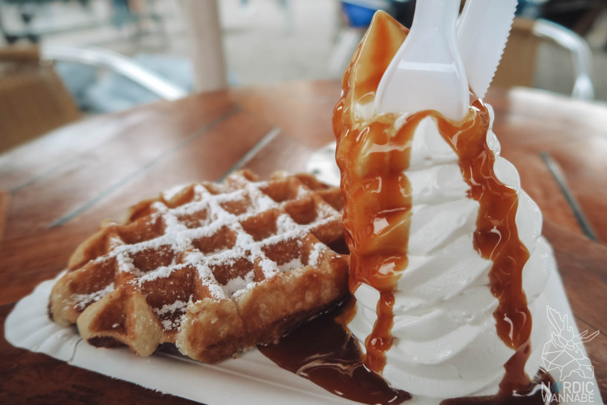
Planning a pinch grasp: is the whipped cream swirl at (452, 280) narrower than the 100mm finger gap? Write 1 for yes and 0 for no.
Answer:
1
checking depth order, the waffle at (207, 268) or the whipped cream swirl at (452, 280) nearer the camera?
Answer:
the whipped cream swirl
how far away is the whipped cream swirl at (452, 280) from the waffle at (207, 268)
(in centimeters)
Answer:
9.1cm
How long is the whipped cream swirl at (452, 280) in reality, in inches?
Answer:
3.8in
